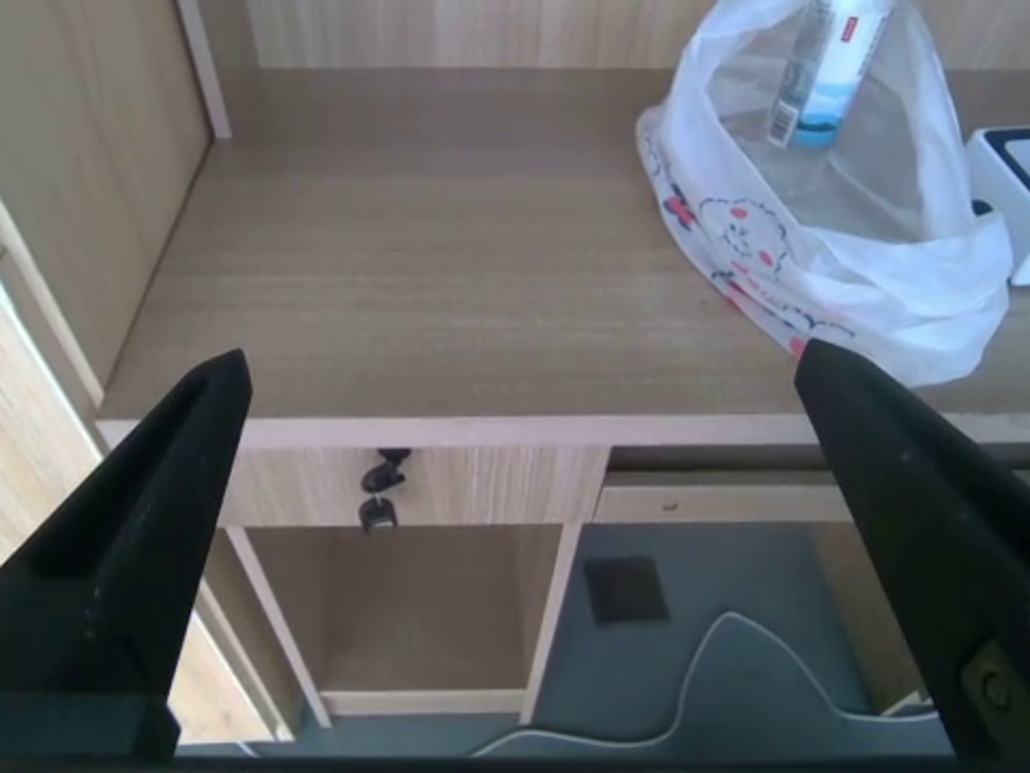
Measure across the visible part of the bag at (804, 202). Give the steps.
Physical size ≈ 20.4 cm
Endpoints: (683, 250), (961, 141)
Apparent size = √((961 − 683)² + (250 − 141)²) = 299 px
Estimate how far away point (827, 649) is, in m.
1.095
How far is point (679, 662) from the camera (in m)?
1.077
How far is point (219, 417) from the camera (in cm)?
11.6
